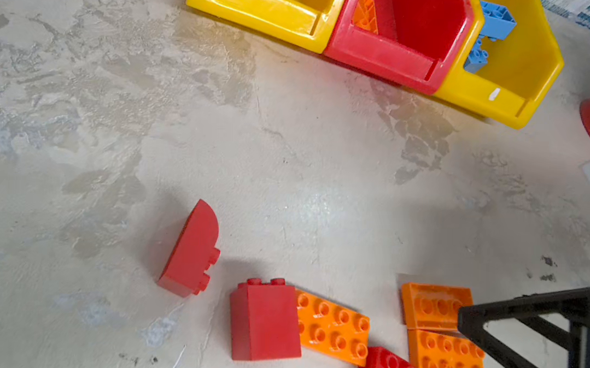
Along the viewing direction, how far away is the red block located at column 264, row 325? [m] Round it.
approx. 0.21 m
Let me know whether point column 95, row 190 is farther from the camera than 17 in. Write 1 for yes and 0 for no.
0
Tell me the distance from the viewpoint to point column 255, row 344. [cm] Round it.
approx. 20 cm
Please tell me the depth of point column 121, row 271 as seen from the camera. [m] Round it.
approx. 0.21 m
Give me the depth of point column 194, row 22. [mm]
approx. 301 mm
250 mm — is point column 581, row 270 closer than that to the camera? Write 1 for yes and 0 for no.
0
